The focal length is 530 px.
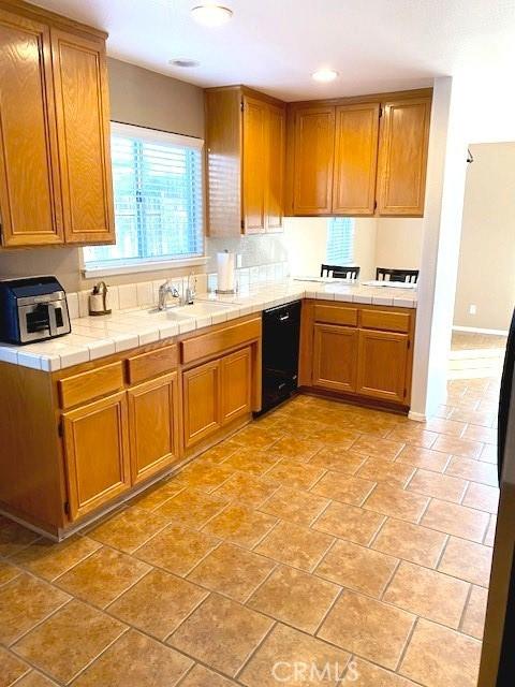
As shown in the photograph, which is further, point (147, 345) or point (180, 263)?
point (180, 263)

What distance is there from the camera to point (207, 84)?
370 centimetres

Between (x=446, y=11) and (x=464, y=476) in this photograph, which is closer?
(x=446, y=11)

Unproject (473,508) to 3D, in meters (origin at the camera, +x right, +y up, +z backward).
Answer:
(1.15, -0.88, -2.81)

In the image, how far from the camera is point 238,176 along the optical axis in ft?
12.6

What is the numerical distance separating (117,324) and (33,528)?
1.10 metres

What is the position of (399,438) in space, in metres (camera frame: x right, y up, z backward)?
(0.99, -0.66, -3.68)

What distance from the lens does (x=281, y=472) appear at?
3.15 m

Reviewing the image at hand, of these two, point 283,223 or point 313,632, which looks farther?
point 283,223

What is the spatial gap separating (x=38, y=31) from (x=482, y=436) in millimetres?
3565

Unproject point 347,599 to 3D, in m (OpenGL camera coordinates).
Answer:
(0.36, -1.03, -2.11)

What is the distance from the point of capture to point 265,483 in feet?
9.93

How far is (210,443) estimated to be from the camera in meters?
3.52

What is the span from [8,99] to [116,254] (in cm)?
121

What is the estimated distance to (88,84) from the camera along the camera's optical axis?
103 inches

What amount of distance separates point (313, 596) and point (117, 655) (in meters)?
0.78

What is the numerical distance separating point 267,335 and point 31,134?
2027mm

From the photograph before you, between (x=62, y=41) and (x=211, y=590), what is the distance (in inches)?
100

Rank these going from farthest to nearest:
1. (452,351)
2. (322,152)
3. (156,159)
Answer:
1. (452,351)
2. (322,152)
3. (156,159)

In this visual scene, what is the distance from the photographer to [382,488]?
299 centimetres

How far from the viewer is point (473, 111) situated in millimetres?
4238

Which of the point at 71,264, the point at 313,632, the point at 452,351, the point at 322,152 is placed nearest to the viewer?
the point at 313,632

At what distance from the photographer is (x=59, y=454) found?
7.68ft
